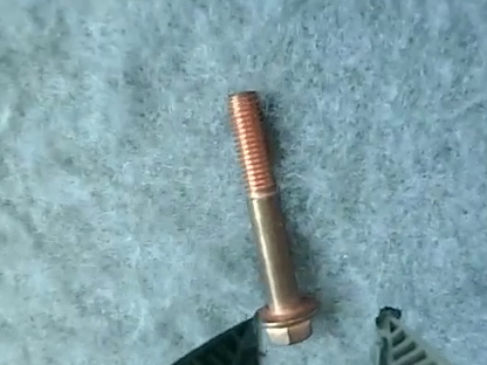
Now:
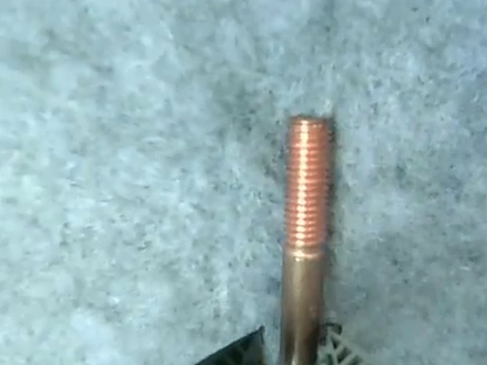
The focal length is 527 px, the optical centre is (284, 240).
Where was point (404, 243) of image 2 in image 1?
[82, 216]
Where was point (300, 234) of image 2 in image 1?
moved
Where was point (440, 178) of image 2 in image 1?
[95, 168]
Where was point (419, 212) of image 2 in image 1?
[86, 193]
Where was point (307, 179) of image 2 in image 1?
moved
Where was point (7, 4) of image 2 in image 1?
out of view
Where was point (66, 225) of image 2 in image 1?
out of view
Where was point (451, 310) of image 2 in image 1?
[130, 274]
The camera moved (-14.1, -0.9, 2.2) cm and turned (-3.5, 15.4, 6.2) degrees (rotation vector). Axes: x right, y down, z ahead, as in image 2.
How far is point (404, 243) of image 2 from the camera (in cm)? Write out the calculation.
In image 1: (82, 216)
Lens distortion: small
Without the rotation = (82, 216) rotated by (3.5, -15.4, -6.2) degrees = (-109, 211)
Disparity in x = -109 - 404 = -513 px
Pixels from centre = -109 - 284 = -393 px
Depth = (focal length * move right - pixels from centre * move ahead) / disparity = (527 * (-14.1) - (-393) * 2.2) / (-513) = (-7430.7 - (-864.6)) / (-513) = -6566.1 / (-513) = 12.8 cm
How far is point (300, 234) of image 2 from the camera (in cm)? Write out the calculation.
In image 1: it moved, so can't triangulate
Depth ≈ 11.7 cm
